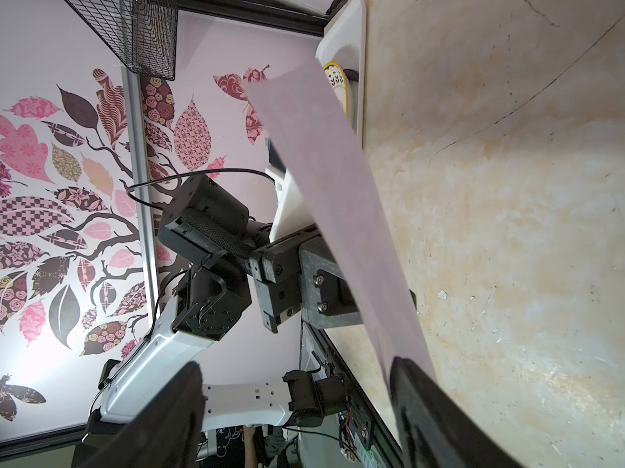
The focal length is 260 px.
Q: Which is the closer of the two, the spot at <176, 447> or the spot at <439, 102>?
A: The spot at <176, 447>
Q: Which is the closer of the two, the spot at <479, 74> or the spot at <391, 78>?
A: The spot at <479, 74>
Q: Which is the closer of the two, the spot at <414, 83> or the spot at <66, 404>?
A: The spot at <414, 83>
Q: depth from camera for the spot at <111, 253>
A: 63 centimetres
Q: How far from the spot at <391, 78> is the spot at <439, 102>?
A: 11 centimetres
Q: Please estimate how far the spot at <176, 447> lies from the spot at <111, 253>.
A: 71 centimetres
